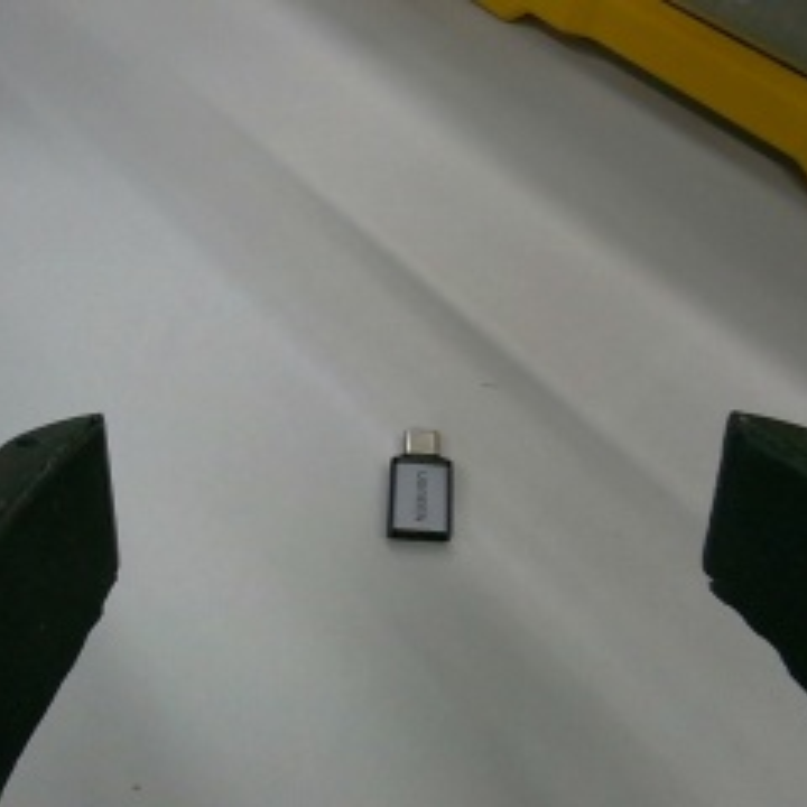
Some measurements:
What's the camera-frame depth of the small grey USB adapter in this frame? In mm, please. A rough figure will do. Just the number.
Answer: 167
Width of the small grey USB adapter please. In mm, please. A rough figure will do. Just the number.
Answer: 14
